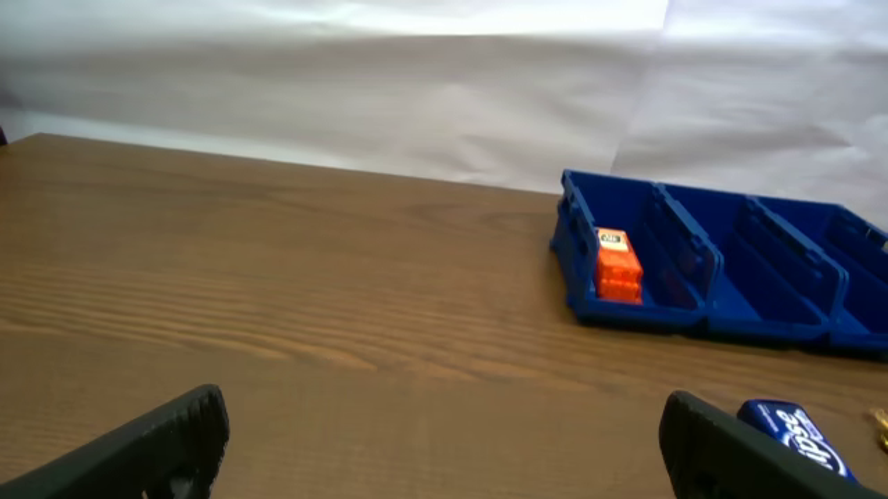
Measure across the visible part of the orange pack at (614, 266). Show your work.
Physical span: about 3.7 cm
Edge pixels: (597, 266), (640, 266)
Span in the image = 640 - 597 = 43 px
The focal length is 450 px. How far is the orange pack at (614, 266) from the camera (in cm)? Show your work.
Distance = focal length * physical span / span in the image = 450 * 3.7 / 43 = 38.7 cm
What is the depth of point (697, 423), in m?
0.080
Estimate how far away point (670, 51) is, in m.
0.518
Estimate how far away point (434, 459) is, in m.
0.268
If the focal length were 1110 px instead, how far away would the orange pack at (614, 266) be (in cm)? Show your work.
Distance = focal length * physical span / span in the image = 1110 * 3.7 / 43 = 95.5 cm
